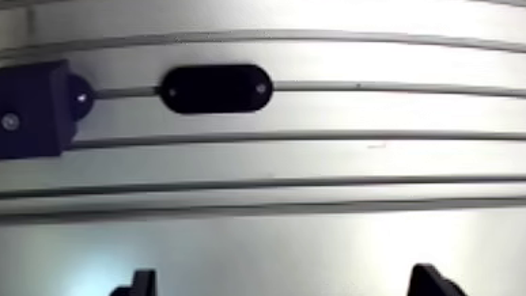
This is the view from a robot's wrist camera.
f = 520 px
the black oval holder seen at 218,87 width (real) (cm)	4.6
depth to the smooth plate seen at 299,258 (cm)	55.2
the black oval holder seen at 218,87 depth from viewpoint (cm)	47.0
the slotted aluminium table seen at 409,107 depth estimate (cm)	48.7
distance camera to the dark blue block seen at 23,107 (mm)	425
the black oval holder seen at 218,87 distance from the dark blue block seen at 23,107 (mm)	176
